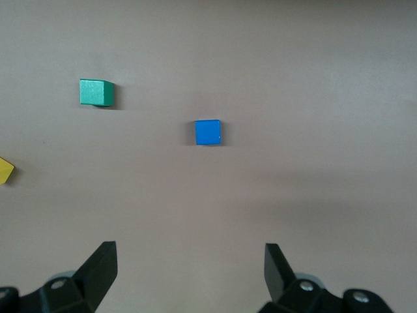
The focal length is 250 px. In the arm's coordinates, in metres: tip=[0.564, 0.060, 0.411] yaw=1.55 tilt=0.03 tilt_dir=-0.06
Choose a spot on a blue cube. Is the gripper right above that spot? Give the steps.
Blue cube: at (208, 132)
Spot straight below the gripper: (203, 157)
Gap right in the picture ≈ 0.012 m
Gap up in the picture ≈ 0.058 m
Picture right, in the arm's axes = (cos(yaw), sin(yaw)) = (cos(1.55), sin(1.55)) = (0.021, 1.000)
Picture up, in the arm's axes = (-sin(yaw), cos(yaw)) = (-1.000, 0.021)
Move = gap right * picture right + gap up * picture up = 0.012 * (0.021, 1.000) + 0.058 * (-1.000, 0.021) = (-0.058, 0.013) m
Target = tip + move = (0.564, 0.060) + (-0.058, 0.013) = (0.506, 0.073) m
Distance to move = sqrt((-0.058)^2 + 0.013^2) = 0.059 m
Lined up (within 0.02 m)? 0.059 >= 0.02, so no
